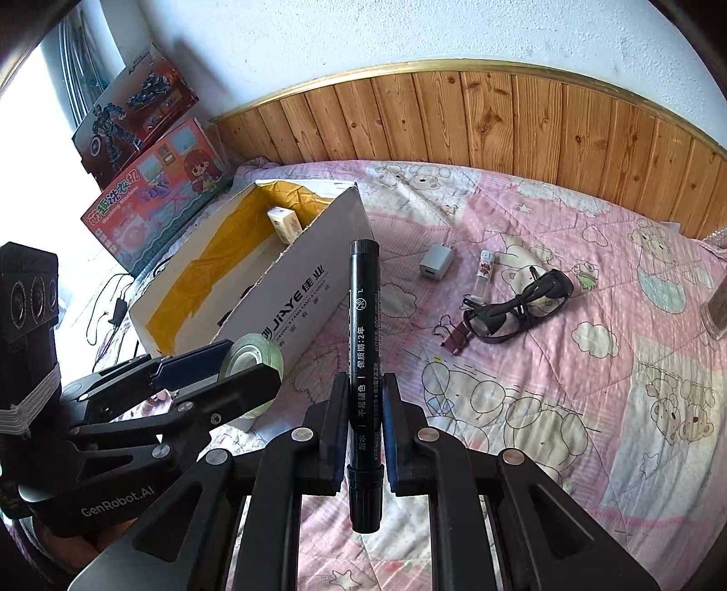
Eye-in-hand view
How far are point x=320, y=324 and point x=249, y=323 from each other? A rough figure will do. Reply in plain English. A string stretched from point x=320, y=324 to point x=249, y=323 would measure 109 millimetres.
How much is the distance from point x=150, y=285 to point x=536, y=166? A rough figure will do. Reply in plain English. Point x=536, y=166 lies at a distance from point x=150, y=285 of about 687 millimetres.
Need the farther of point x=150, y=285 and point x=249, y=323 from the camera. Reply in plain English. Given point x=150, y=285 and point x=249, y=323, the farther one from the lens is point x=150, y=285.
What's the z-distance of point x=355, y=502 from the camera? A rough figure will do. Reply in plain English. The camera is separated from point x=355, y=502 by 99 millimetres.
Camera-to-point x=536, y=166 range? A rough figure will do. Reply in plain English. Relative to the camera, point x=536, y=166 sits at a depth of 404 millimetres.
Less than 100 millimetres from the camera: is that where point x=592, y=337 is? Reply YES or NO. NO
Tell me how far into the scene point x=585, y=330 sits, measured from the camera. A rough figure will do. Reply in plain English. Along the camera's viewing axis, point x=585, y=330 is 247 millimetres out.
What's the distance to point x=320, y=324 from the camera position? A rough figure will do. Reply in plain English. The image puts point x=320, y=324 at a depth of 341 millimetres.
